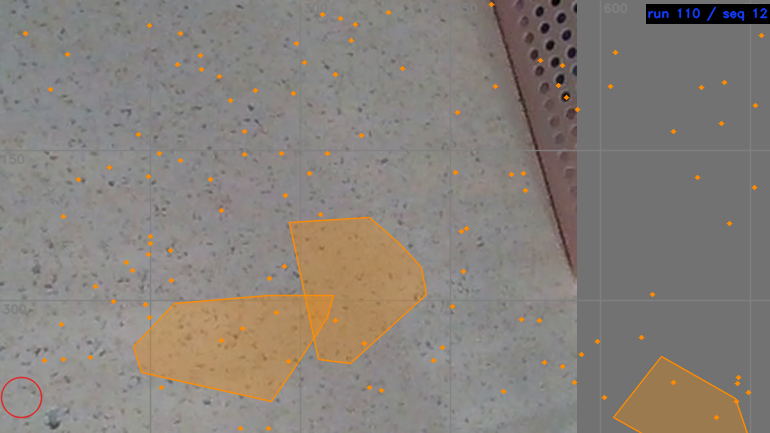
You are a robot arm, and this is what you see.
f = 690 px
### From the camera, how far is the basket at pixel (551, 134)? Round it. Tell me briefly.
Somewhere near 59 cm.

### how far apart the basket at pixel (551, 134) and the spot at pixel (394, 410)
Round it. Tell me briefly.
Somewhere around 29 cm.

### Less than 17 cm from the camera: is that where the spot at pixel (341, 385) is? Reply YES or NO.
NO

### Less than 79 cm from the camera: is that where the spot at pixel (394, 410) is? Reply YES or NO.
YES

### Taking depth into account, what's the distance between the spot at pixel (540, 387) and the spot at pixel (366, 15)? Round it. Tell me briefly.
approx 30 cm

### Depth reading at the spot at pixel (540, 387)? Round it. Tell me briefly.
That's 51 cm.

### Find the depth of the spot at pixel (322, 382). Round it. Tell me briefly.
Estimated at 40 cm.

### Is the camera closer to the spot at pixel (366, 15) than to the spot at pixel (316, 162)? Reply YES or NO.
NO

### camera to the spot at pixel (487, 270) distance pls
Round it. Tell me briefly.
I'd say 52 cm.

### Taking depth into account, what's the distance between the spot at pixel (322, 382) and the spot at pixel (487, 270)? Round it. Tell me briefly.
Close to 18 cm.

